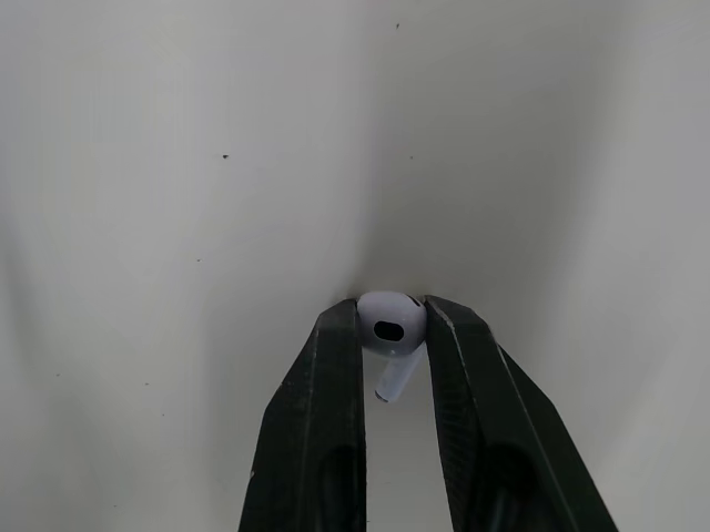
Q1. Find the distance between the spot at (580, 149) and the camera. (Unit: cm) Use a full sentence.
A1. The camera is separated from the spot at (580, 149) by 8.4 cm.

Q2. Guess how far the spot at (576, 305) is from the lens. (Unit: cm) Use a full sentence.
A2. The estimated depth of the spot at (576, 305) from the camera is 9.8 cm.

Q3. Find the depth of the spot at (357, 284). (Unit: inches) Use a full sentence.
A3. The spot at (357, 284) has a depth from the camera of 3.9 in.

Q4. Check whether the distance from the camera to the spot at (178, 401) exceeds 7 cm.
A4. Yes

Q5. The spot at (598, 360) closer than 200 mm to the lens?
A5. Yes

